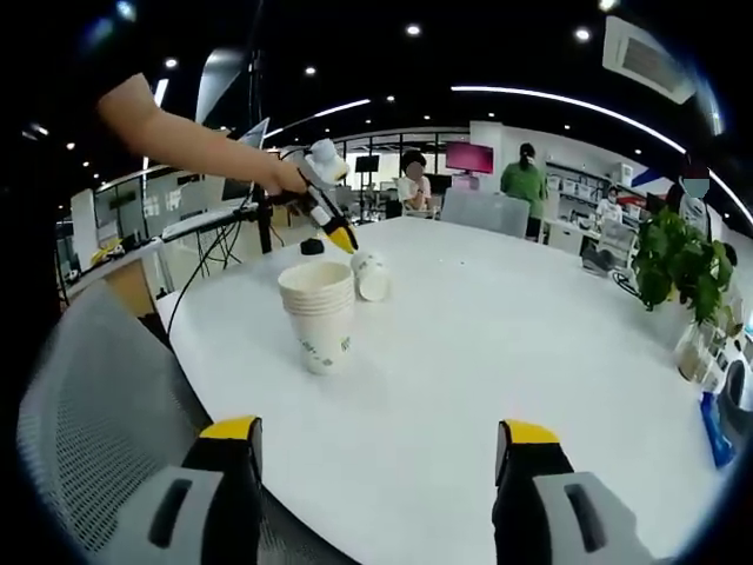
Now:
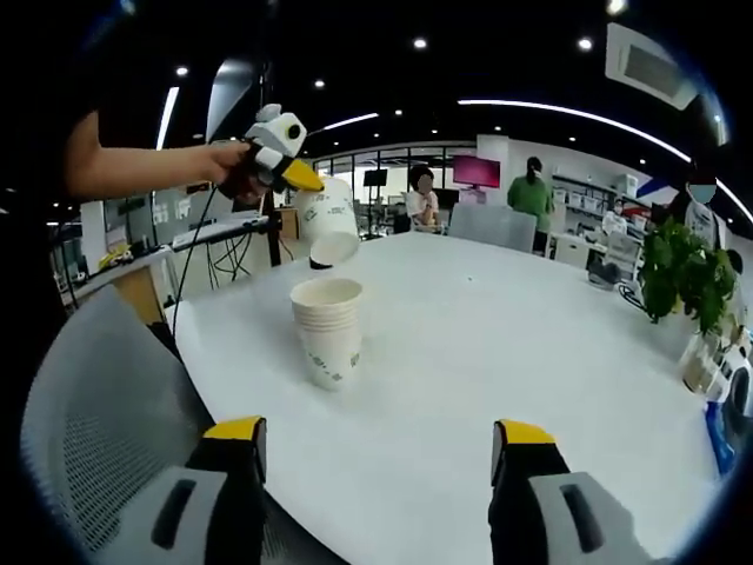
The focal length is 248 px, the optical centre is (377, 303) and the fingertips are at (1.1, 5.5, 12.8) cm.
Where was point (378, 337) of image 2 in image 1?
[370, 322]
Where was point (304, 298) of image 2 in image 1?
[293, 282]
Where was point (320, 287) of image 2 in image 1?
[310, 272]
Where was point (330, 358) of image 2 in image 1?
[319, 343]
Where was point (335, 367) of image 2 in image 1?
[326, 352]
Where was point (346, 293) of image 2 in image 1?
[336, 277]
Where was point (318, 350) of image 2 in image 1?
[307, 335]
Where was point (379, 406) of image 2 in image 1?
[372, 395]
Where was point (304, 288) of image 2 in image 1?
[293, 273]
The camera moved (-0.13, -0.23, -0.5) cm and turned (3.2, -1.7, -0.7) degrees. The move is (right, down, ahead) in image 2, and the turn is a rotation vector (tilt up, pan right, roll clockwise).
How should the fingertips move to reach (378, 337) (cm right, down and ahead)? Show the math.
Match in image 1: (370, 322)
Lens distortion: small
Corrected for the turn = (370, 322) rotated by (-3.2, 1.7, 0.7) degrees = (377, 336)
Disparity in x = 377 - 378 = -1 px, too small to triangulate
Estimated depth ≈ 36.7 cm
Right of the camera = (x - centre x) × depth / focal length = (378 - 377) × 36.7 / 248 = 0.1 cm
Down from the camera = (y - centre y) × depth / focal length = (337 - 303) × 36.7 / 248 = 5.0 cm
From the fingertips = (right, down, depth) - fingertips = (0.1, 5.0, 36.7) - (1.1, 5.5, 12.8) = (-1.0, -0.5, 23.9) cm
Between the fingers? no
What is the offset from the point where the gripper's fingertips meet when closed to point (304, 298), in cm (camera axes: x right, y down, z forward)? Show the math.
Match in image 1: (293, 282)
Lens distortion: small
Corrected for the turn = (293, 282) rotated by (-3.2, 1.7, 0.7) degrees = (302, 295)
Disparity in y = 295 - 298 = -3 px, too small to triangulate
Estimated depth ≈ 25.3 cm
Right of the camera ≈ -7.7 cm
Down from the camera ≈ -0.5 cm
From the fingertips = (right, down, depth) - fingertips = (-7.7, -0.5, 25.3) - (1.1, 5.5, 12.8) = (-8.8, -6.0, 12.5) cm
Between the fingers? no
